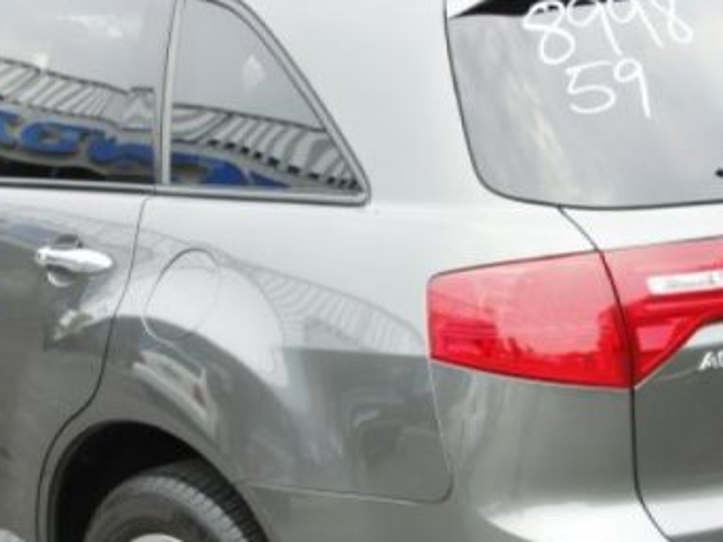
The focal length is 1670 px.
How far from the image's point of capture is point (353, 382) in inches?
113

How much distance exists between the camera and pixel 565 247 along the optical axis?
2.76 meters

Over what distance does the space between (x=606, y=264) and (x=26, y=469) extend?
1502 mm

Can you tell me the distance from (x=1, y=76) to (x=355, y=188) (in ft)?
4.02

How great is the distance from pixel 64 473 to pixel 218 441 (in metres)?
0.63

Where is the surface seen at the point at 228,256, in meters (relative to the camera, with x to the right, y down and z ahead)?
(-0.25, -0.03, 3.15)

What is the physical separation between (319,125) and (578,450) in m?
0.81

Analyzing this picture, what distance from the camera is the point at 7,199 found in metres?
3.70

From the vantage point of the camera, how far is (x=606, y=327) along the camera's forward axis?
2730 millimetres

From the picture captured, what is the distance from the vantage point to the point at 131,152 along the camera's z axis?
348 cm

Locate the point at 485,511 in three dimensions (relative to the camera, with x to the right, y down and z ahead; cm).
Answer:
(21, 40, 275)

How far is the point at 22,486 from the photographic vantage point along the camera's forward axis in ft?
12.0

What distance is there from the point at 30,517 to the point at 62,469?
0.67 ft

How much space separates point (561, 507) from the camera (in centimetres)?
274

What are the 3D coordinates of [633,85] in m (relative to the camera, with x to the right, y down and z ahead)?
(0.49, -0.33, 3.00)

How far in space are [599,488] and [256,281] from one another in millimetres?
754

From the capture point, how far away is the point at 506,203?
284 centimetres

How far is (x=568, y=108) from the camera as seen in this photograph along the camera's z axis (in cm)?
294
